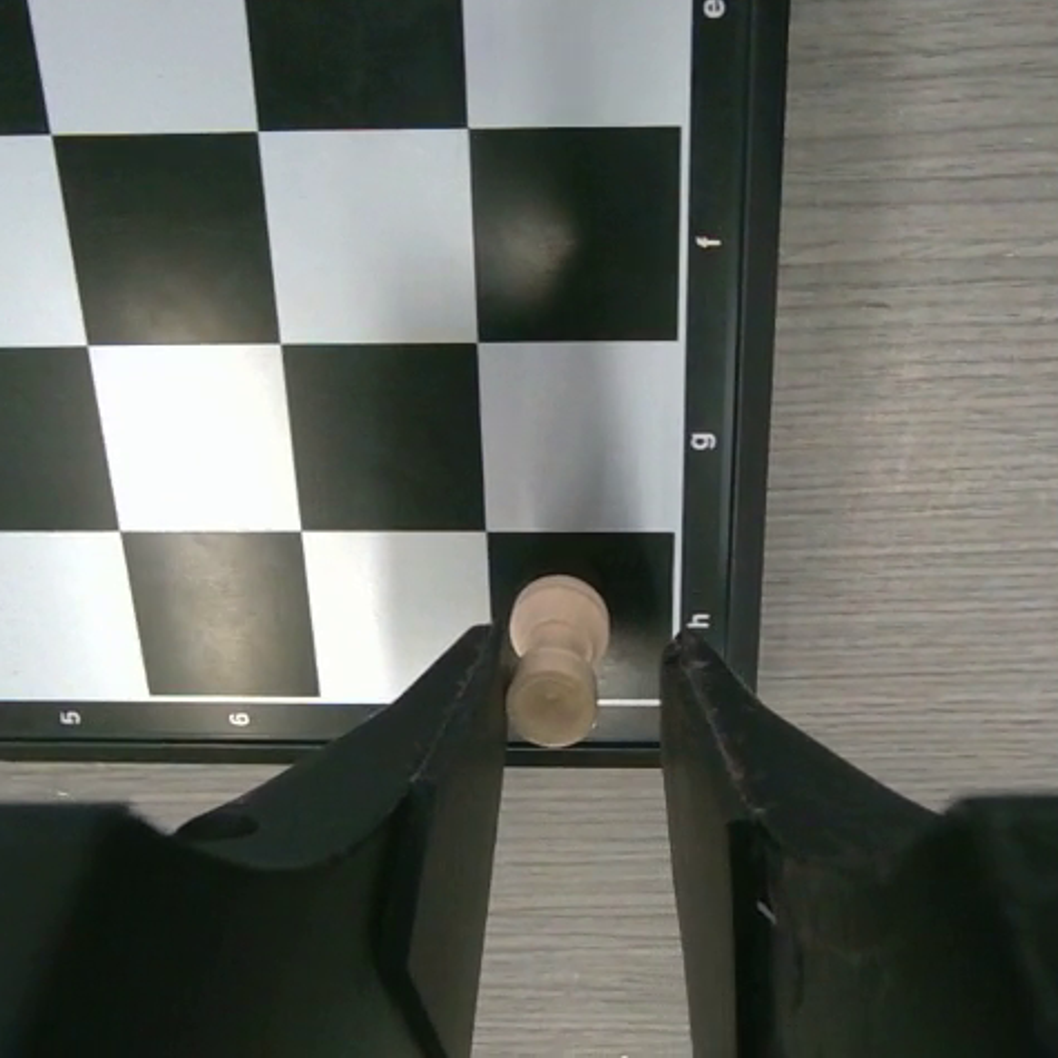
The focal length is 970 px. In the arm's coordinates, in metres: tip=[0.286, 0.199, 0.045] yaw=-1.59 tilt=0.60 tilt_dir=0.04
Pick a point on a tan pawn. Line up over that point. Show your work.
Tan pawn: pixel (560, 618)
Spot straight below the gripper: (579, 651)
Offset right in the picture ≈ -0.003 m
Offset up in the picture ≈ 0.002 m
Picture right, in the arm's axes = (cos(yaw), sin(yaw)) = (cos(-1.59), sin(-1.59)) = (-0.019, -1.000)
Picture up, in the arm's axes = (-sin(yaw), cos(yaw)) = (1.000, -0.019)
Move = offset right · picture right + offset up · picture up = -0.003 · (-0.019, -1.000) + 0.002 · (1.000, -0.019) = (0.002, 0.003) m
Goal = tip + move = (0.286, 0.199) + (0.002, 0.003) = (0.288, 0.202) m
Distance to move = √(0.002² + 0.003²) = 0.004 m
Already lined up (within 0.02 m)? 0.004 < 0.02, so yes
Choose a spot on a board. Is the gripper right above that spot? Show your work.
Board: pixel (219, 312)
Spot straight below the gripper: (579, 651)
Offset right in the picture ≈ -0.057 m
Offset up in the picture ≈ 0.050 m
Picture right, in the arm's axes = (cos(yaw), sin(yaw)) = (cos(-1.59), sin(-1.59)) = (-0.019, -1.000)
Picture up, in the arm's axes = (-sin(yaw), cos(yaw)) = (1.000, -0.019)
Move = offset right · picture right + offset up · picture up = -0.057 · (-0.019, -1.000) + 0.050 · (1.000, -0.019) = (0.051, 0.056) m
Goal = tip + move = (0.286, 0.199) + (0.051, 0.056) = (0.337, 0.255) m
Distance to move = √(0.051² + 0.056²) = 0.076 m
Lined up (within 0.02 m)? 0.076 ≥ 0.02, so no
